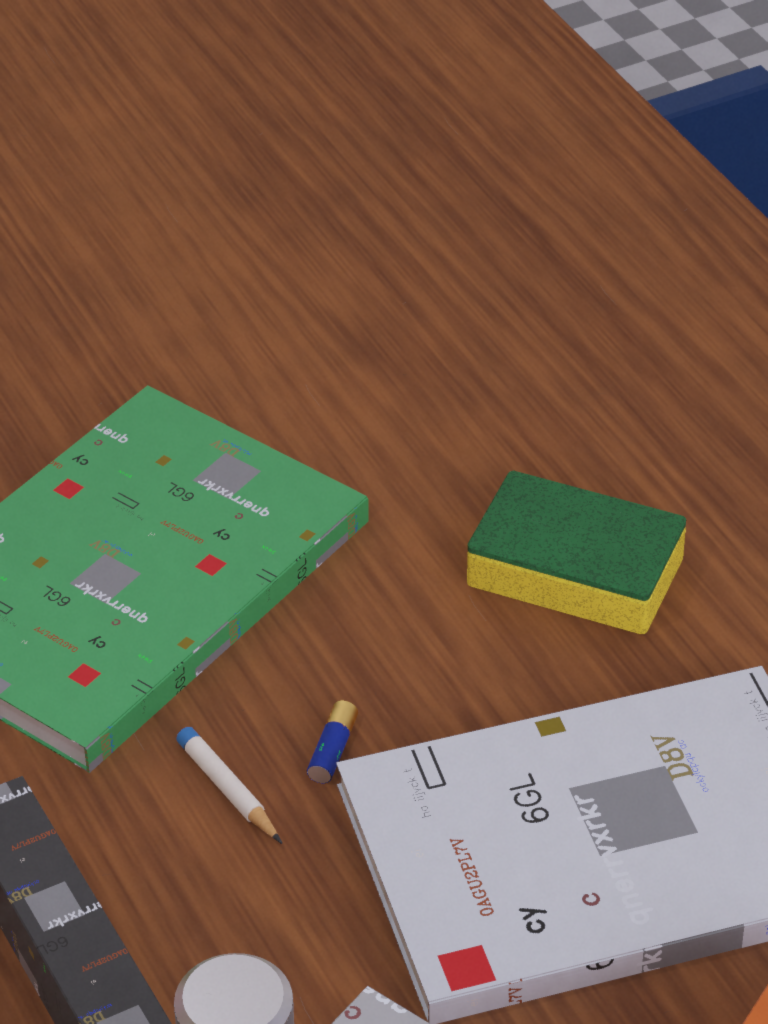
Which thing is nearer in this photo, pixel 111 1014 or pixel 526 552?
pixel 111 1014

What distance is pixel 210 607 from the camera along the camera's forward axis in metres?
1.621

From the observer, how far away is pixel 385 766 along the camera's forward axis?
60.35 inches

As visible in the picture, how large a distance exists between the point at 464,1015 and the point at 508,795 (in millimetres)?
134

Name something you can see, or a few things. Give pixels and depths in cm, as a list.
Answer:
- battery (332, 742): 155.2 cm
- book (148, 567): 164.5 cm

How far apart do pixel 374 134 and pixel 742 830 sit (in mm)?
681

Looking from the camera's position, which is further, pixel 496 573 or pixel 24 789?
pixel 496 573

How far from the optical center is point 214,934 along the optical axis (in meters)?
1.473

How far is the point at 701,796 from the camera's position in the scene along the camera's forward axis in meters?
1.515

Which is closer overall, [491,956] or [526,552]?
[491,956]

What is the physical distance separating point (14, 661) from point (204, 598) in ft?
0.374

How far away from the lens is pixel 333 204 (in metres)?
1.931

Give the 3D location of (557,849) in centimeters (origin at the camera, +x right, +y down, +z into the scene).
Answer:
(9.0, 17.5, 148.9)

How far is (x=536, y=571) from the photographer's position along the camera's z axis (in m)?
1.627

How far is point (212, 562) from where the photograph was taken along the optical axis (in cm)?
164.8

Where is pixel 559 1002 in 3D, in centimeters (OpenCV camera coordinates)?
(8.8, 24.6, 143.9)

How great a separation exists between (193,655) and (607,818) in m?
0.254

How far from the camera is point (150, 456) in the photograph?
5.629ft
